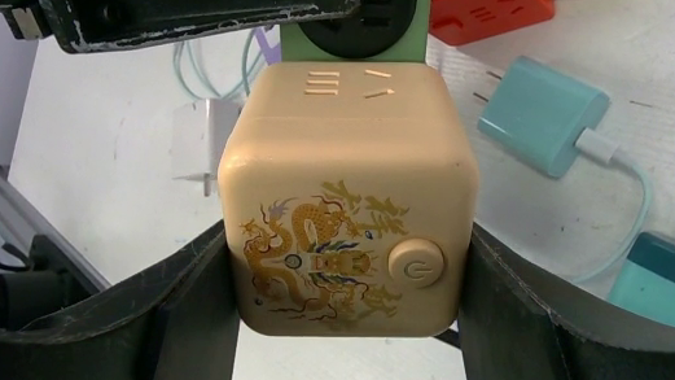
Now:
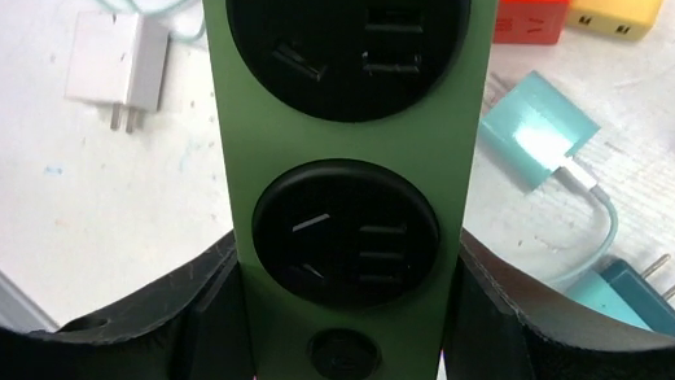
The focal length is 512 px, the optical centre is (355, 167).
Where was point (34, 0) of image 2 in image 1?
[155, 110]
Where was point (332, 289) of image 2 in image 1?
moved
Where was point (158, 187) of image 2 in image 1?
hidden
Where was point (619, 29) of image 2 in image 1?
out of view
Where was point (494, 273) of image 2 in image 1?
on the gripper
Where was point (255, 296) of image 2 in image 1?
on the gripper
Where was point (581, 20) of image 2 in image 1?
out of view
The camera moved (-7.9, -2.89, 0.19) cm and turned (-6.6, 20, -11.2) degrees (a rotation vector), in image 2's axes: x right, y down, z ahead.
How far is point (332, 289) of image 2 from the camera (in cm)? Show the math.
Same point in image 1: it moved, so can't triangulate
Estimated depth ≈ 10.4 cm
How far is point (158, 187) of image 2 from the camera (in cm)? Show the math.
Same point in image 1: hidden, so can't triangulate
Estimated depth ≈ 32.3 cm
